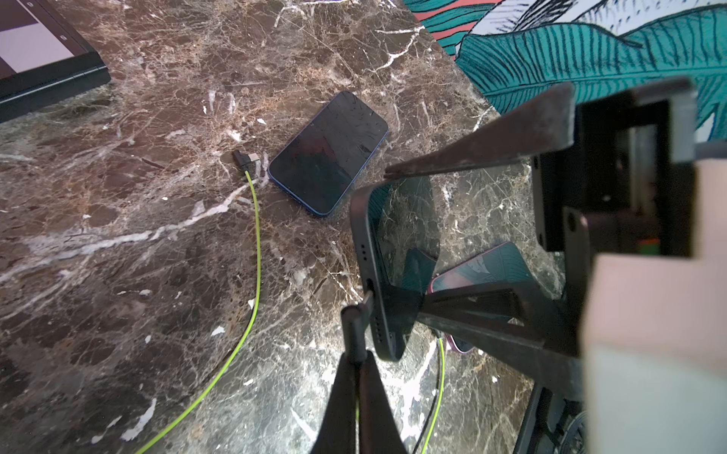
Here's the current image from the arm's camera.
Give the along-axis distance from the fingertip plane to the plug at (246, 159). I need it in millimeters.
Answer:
166 mm or so.
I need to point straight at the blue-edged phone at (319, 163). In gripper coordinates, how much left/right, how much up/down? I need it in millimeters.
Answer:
It's 38 mm left and 20 mm up in the gripper's frame.
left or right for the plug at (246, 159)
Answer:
It's left for the plug at (246, 159).
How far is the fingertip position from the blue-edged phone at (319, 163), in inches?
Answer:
7.6 in.
